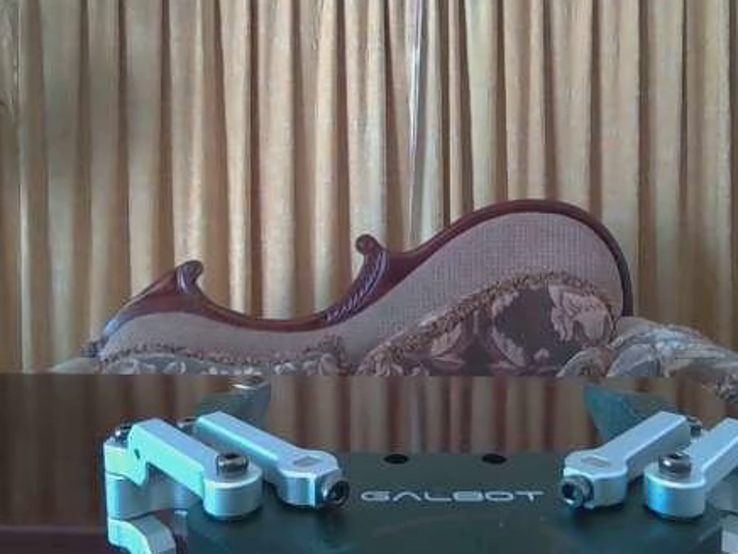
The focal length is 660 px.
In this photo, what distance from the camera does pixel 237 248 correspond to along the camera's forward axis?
262.7cm

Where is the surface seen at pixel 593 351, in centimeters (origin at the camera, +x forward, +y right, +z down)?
(157.0, 53.7, 17.8)

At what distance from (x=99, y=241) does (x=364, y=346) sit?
4.401ft

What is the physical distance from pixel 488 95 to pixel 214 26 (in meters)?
1.113

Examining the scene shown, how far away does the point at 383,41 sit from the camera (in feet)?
8.247

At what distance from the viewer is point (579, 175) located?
253.4cm

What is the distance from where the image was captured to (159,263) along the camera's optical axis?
2669 millimetres

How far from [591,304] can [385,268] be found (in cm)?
64.5

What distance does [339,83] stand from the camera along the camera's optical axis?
255.3cm

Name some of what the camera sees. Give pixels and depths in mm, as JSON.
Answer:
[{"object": "table", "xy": [34, 426], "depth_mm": 705}]

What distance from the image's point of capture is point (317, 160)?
2.574m

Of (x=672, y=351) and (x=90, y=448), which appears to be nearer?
(x=90, y=448)

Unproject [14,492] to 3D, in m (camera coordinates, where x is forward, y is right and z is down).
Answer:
(0.545, -0.282, 0.171)

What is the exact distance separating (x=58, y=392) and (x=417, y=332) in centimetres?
110.8

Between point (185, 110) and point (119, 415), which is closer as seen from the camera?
point (119, 415)

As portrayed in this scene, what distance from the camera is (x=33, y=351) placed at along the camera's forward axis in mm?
2702

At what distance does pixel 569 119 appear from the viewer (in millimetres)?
2528
